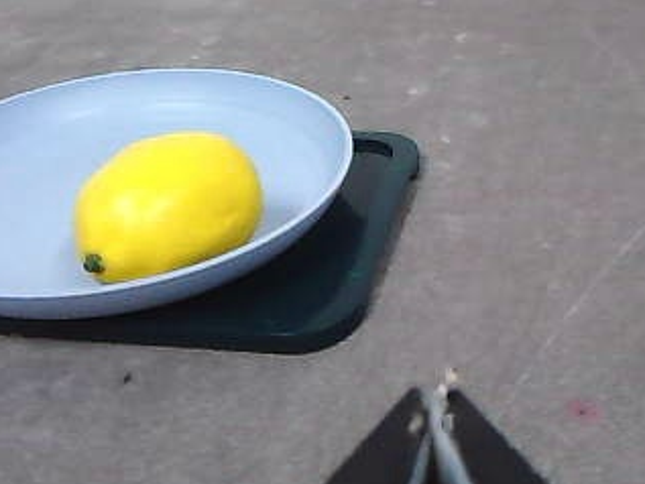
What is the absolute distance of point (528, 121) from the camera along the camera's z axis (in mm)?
466

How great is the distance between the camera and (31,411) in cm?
32.6

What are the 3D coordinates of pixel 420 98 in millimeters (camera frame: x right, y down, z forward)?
(54, -79, 502)

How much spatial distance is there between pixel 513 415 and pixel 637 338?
0.059 metres

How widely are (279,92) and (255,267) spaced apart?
0.132 metres

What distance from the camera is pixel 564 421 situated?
288 millimetres

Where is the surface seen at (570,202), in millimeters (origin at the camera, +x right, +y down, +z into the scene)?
(109, -18, 395)

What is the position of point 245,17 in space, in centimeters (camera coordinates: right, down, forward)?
(-5.2, -15.5, 64.1)

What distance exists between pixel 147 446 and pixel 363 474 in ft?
0.711

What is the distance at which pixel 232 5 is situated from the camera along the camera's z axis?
26.33 inches

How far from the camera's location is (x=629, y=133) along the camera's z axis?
44.3 centimetres

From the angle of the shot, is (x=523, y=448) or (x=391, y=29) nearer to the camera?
(x=523, y=448)

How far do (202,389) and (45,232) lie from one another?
12.7 cm

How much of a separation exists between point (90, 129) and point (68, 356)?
156 mm

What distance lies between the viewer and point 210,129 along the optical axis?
461mm

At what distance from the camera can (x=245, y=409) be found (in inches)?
12.32

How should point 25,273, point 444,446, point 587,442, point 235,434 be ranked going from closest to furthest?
1. point 444,446
2. point 587,442
3. point 235,434
4. point 25,273

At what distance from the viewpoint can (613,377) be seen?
30.1 cm

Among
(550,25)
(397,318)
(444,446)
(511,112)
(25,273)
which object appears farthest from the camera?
(550,25)

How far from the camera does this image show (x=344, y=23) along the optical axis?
615mm

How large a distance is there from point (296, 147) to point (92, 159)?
100 millimetres

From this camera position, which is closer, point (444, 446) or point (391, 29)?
point (444, 446)

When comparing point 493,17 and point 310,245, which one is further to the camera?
point 493,17
